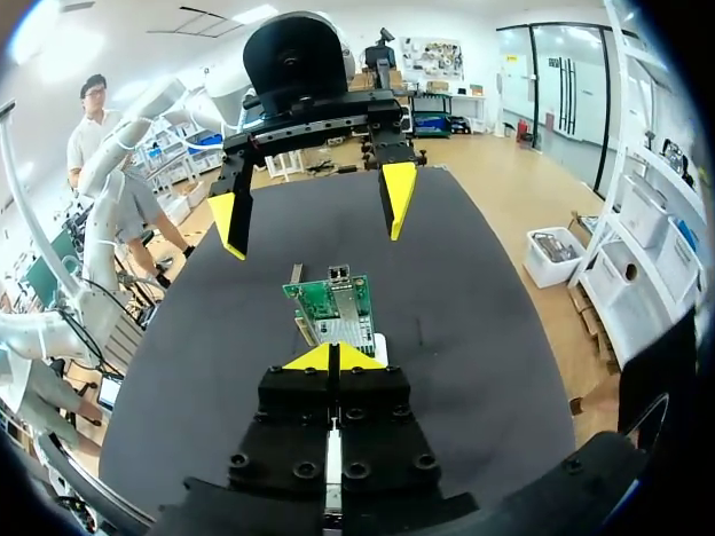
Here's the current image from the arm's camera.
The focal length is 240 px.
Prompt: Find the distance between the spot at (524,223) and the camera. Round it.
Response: 1.53 m

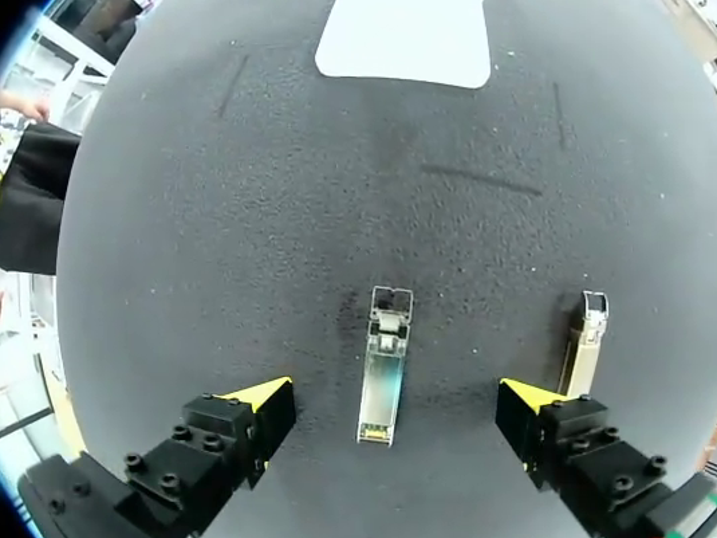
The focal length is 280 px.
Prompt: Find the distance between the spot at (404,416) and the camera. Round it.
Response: 0.10 m

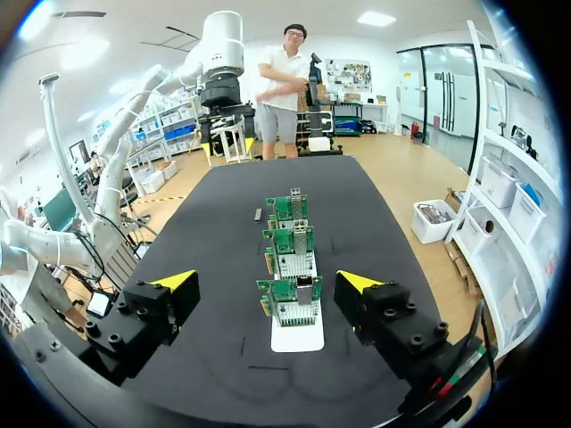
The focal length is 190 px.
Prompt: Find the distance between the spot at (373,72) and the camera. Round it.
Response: 2.93 m

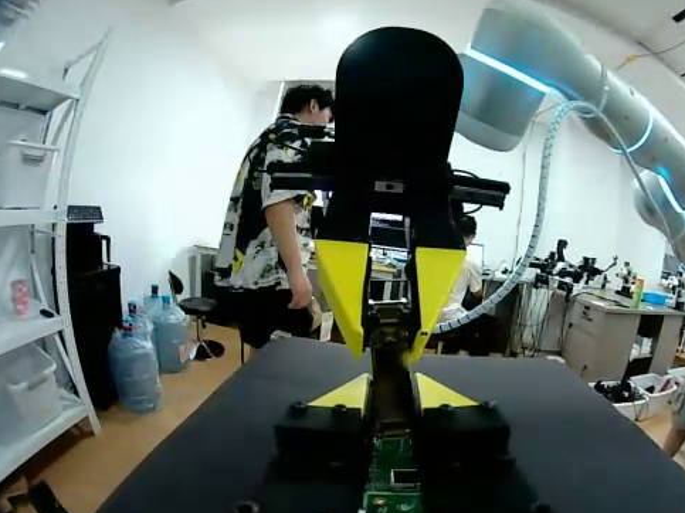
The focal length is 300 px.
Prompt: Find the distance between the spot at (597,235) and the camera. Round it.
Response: 2.25 m

